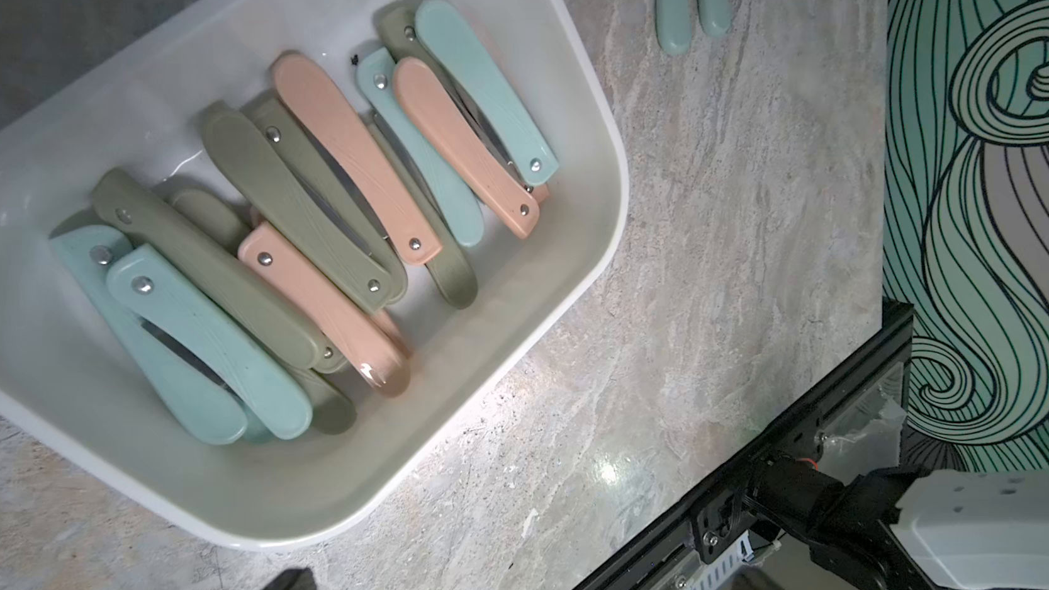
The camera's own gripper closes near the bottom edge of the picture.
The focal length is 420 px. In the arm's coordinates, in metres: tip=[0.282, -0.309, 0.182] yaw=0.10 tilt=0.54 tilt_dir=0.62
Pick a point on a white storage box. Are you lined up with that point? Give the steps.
White storage box: pixel (24, 342)
Where the gripper would land: (386, 391)
Gap right in the picture ≈ -0.124 m
Gap up in the picture ≈ 0.041 m
Picture right, in the arm's axes = (cos(yaw), sin(yaw)) = (cos(0.10), sin(0.10)) = (0.995, 0.100)
Picture up, in the arm's axes = (-sin(yaw), cos(yaw)) = (-0.100, 0.995)
Move = gap right × picture right + gap up × picture up = -0.124 × (0.995, 0.100) + 0.041 × (-0.100, 0.995) = (-0.127, 0.028) m
Goal = tip + move = (0.282, -0.309) + (-0.127, 0.028) = (0.155, -0.281) m
Length of the move = √((-0.127)² + 0.028²) = 0.130 m
Lined up (within 0.02 m)? 0.130 ≥ 0.02, so no
